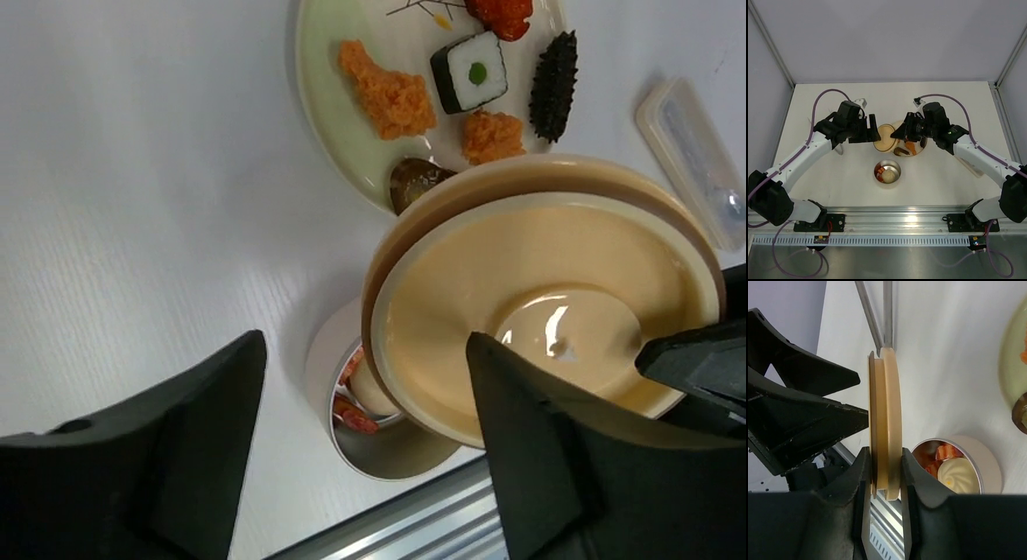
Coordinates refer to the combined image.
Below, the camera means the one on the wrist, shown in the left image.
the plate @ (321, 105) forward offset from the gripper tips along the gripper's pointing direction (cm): 18.3
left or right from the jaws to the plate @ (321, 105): left
